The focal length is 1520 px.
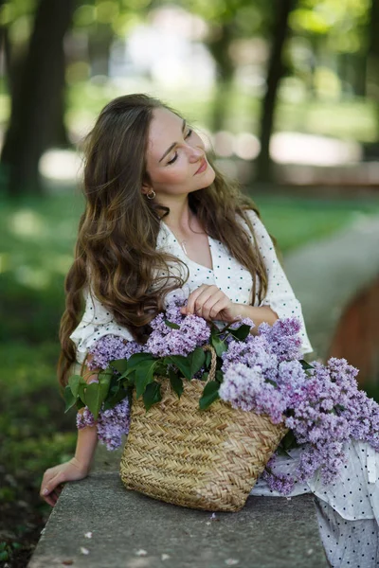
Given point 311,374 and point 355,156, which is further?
point 355,156

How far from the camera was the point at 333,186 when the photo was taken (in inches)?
1079

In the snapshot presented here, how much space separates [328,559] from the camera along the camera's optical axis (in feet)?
15.3

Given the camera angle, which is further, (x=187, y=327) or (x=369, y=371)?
(x=369, y=371)

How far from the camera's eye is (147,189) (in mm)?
5195

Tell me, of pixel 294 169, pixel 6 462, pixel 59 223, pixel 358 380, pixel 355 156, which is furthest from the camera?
pixel 355 156

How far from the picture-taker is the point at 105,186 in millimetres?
5123

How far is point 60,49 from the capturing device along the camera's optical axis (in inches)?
858

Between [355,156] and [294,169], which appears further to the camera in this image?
[355,156]

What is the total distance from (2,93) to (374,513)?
55150mm

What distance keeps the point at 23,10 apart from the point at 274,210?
1432 centimetres

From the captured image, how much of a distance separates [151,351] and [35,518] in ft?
5.88

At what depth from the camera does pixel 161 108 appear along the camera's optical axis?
5.21 m

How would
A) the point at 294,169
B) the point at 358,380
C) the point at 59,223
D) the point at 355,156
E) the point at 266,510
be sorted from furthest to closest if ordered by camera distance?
1. the point at 355,156
2. the point at 294,169
3. the point at 59,223
4. the point at 358,380
5. the point at 266,510

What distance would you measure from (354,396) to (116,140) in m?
1.26

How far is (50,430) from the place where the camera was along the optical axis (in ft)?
26.0

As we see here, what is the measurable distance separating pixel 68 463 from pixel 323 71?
50468mm

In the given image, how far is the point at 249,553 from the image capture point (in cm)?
388

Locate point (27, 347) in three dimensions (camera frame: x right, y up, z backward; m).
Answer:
(-1.15, -0.45, -10.75)

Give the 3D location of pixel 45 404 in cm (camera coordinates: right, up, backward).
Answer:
(-81, -68, -860)

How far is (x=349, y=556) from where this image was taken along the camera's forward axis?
4661mm

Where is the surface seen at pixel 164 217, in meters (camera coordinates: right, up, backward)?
(-0.09, 0.23, -5.32)

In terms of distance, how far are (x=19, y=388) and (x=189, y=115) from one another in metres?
3.37
